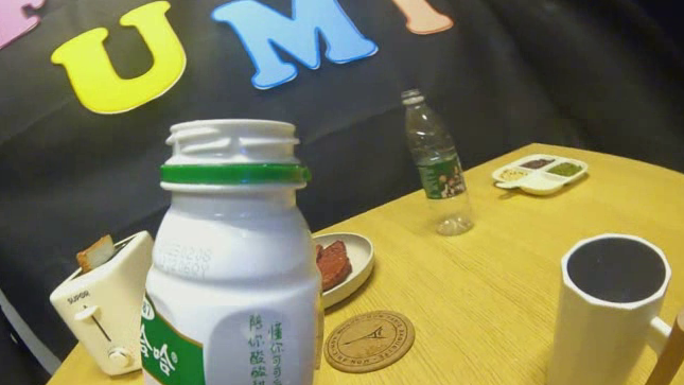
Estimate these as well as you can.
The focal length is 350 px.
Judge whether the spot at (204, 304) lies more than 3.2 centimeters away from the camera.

yes

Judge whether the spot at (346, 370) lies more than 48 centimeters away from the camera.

no

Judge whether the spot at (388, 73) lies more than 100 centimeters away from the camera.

no

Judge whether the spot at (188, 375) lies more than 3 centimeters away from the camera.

yes

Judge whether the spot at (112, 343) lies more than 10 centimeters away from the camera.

yes

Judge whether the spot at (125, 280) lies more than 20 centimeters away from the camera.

yes

